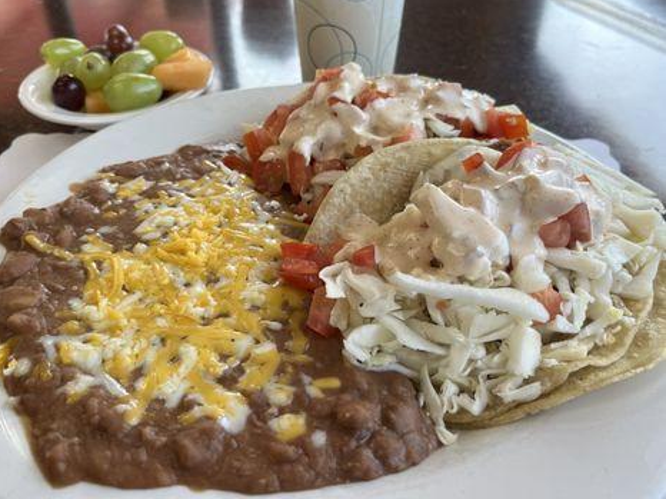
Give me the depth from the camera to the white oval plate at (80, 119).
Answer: 54cm
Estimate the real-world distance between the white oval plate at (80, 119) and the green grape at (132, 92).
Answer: 3cm
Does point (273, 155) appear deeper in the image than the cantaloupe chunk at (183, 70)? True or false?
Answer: false
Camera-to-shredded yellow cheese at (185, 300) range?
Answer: 41cm
